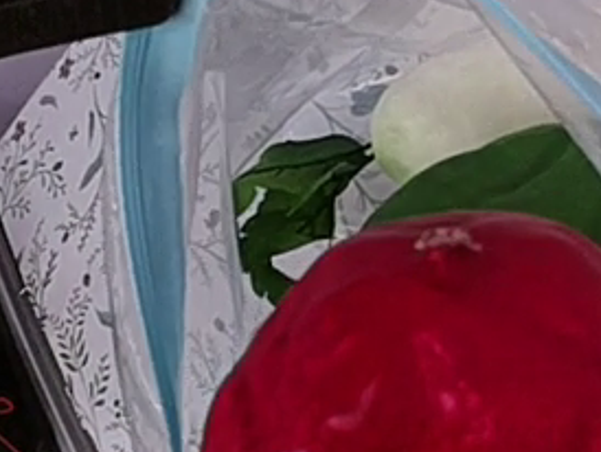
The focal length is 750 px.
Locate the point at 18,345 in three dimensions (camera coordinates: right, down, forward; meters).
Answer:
(-0.189, 0.078, 0.471)

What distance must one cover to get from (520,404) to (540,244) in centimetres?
2.2

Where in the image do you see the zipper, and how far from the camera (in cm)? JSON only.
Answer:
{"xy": [152, 235], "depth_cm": 13.5}

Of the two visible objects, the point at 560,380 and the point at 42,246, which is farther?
the point at 42,246

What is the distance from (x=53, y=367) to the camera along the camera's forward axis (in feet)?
1.499

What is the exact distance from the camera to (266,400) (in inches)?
3.14

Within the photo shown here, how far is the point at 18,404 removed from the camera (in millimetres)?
451

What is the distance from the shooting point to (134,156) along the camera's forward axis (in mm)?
128

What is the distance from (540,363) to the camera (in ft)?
0.230

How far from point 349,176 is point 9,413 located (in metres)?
0.287

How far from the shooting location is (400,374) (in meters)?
0.072

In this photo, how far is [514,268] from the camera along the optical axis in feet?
0.256

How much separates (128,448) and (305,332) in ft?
1.146

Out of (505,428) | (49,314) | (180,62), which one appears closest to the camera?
(505,428)

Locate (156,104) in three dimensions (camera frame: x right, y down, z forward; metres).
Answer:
(-0.025, -0.020, 0.124)

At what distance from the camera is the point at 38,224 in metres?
0.513

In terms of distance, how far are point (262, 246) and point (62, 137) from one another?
11.45 inches
